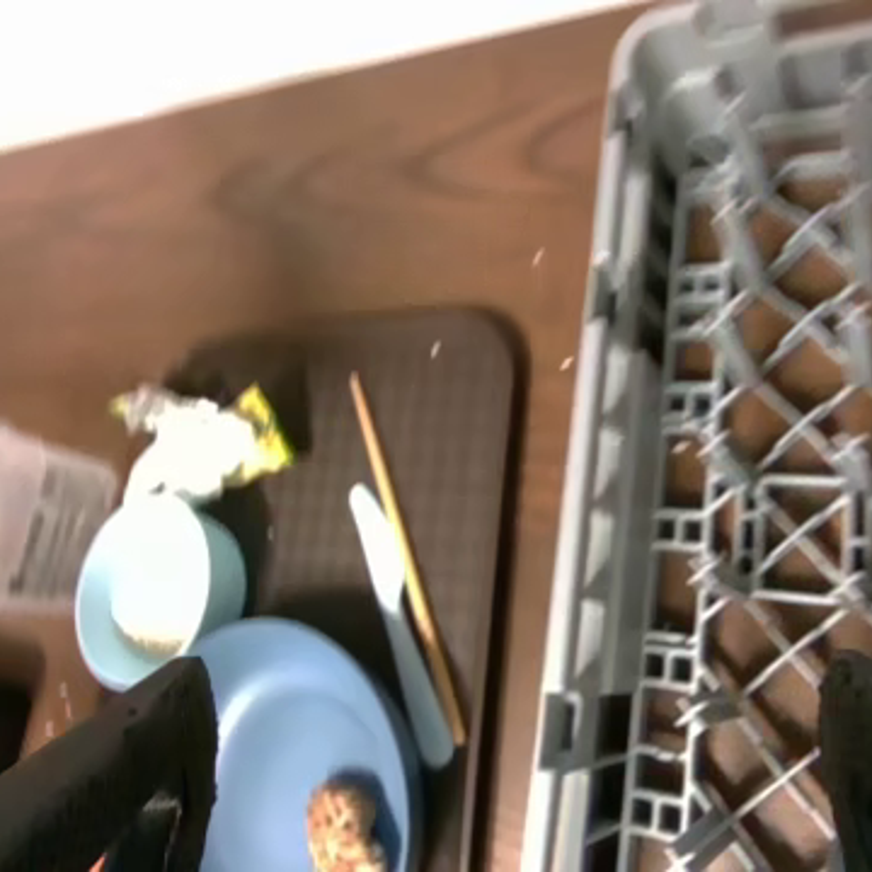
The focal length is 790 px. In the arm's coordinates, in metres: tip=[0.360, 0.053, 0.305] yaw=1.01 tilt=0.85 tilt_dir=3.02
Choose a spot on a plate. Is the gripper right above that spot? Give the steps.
Plate: pixel (313, 730)
Spot straight below the gripper: (816, 699)
Error right in the image ≈ -0.286 m
Error up in the image ≈ -0.021 m
Image right, in the arm's axes = (cos(yaw), sin(yaw)) = (cos(1.01), sin(1.01)) = (0.532, 0.847)
Image up, in the arm's axes = (-sin(yaw), cos(yaw)) = (-0.847, 0.532)
Move = error right × image right + error up × image up = -0.286 × (0.532, 0.847) + (-0.021) × (-0.847, 0.532) = (-0.134, -0.253) m
Goal = tip + move = (0.360, 0.053) + (-0.134, -0.253) = (0.226, -0.200) m
Length of the move = √((-0.134)² + (-0.253)²) = 0.286 m
Lined up (within 0.02 m)? 0.286 ≥ 0.02, so no
